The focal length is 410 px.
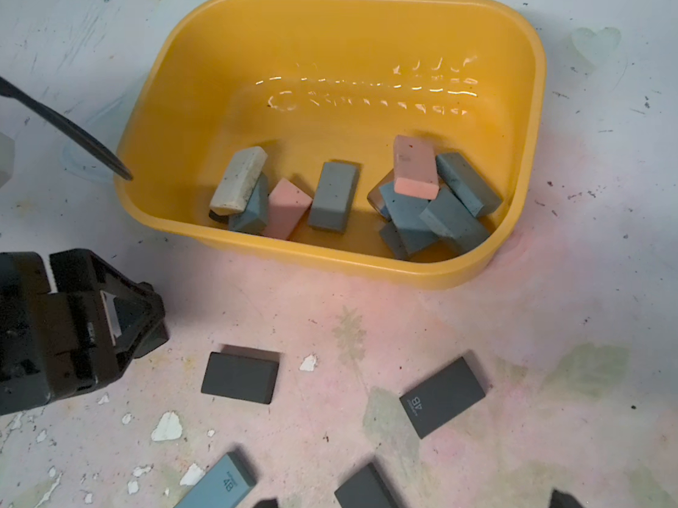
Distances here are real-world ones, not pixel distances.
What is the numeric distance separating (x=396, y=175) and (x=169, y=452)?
0.716ft

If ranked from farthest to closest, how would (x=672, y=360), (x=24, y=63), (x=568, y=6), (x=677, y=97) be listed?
(x=24, y=63) > (x=568, y=6) > (x=677, y=97) > (x=672, y=360)

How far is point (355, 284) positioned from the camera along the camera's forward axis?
0.906ft

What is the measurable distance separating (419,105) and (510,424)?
0.214m

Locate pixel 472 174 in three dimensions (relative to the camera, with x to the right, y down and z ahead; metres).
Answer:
(0.088, -0.047, 0.257)

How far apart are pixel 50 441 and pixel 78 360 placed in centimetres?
14.9

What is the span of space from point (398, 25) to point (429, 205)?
118 mm

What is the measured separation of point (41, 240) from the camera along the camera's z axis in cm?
37.5

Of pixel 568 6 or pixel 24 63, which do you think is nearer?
pixel 568 6

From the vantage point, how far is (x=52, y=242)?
14.57 inches

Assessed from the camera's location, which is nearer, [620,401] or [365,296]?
[620,401]

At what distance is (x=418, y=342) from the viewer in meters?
0.250

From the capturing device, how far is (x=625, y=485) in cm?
19.0

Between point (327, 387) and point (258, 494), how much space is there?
7.1cm

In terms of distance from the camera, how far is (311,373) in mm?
265

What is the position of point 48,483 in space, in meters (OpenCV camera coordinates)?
(-0.188, 0.143, 0.298)

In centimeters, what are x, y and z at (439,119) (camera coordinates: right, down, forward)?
(7.5, -8.9, 29.4)

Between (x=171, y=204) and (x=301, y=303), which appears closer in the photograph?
(x=301, y=303)

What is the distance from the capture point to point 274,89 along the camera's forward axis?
0.344m

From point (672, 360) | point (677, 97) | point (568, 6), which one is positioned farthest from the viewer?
point (568, 6)

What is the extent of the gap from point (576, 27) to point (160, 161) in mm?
311

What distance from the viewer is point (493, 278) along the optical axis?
24.9 cm

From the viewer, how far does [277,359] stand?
0.906ft
